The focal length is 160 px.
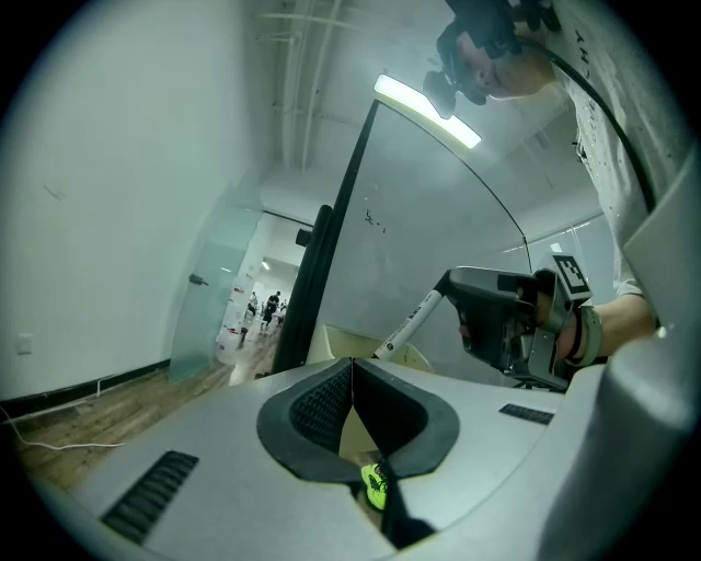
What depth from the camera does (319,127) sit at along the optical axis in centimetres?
204.0

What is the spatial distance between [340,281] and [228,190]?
221.0 centimetres

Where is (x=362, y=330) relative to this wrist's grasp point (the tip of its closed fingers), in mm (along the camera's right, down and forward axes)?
(8, 23, 131)

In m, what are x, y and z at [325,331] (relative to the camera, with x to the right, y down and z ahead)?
(-0.024, 0.050, 0.154)

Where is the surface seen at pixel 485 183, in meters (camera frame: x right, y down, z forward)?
(0.750, -0.536, 0.693)

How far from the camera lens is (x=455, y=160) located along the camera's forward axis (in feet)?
1.790

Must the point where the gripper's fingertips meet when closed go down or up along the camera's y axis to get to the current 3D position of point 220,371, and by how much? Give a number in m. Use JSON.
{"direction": "down", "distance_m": 1.134}

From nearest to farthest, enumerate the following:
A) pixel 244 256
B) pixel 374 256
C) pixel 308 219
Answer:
pixel 374 256 < pixel 244 256 < pixel 308 219

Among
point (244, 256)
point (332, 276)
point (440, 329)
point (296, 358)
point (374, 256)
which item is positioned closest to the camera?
point (296, 358)

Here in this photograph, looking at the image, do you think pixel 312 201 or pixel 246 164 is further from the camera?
pixel 312 201

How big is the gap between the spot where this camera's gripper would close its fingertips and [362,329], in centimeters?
13.3

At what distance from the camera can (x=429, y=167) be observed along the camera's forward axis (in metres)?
0.425

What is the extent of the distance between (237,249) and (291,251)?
104.5 cm

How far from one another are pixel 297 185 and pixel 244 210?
1075 millimetres

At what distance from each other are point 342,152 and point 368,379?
3.179 m

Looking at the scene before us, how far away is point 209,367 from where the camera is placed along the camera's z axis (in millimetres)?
1595

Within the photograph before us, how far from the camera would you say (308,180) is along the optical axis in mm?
2697

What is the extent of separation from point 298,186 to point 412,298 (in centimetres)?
305.4

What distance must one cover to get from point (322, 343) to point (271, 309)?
332.6 centimetres

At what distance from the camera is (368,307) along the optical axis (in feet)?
0.827

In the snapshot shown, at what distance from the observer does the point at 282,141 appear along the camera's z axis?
2143mm

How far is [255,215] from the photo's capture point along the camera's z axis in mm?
2312

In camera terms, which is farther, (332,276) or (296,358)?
(332,276)

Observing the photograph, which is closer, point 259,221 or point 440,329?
point 440,329

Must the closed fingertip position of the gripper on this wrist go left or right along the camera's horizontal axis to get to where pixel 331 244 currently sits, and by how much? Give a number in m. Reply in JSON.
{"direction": "left", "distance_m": 0.037}

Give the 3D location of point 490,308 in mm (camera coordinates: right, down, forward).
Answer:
(149, 31, 146)

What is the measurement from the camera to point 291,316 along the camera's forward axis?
19.8 cm
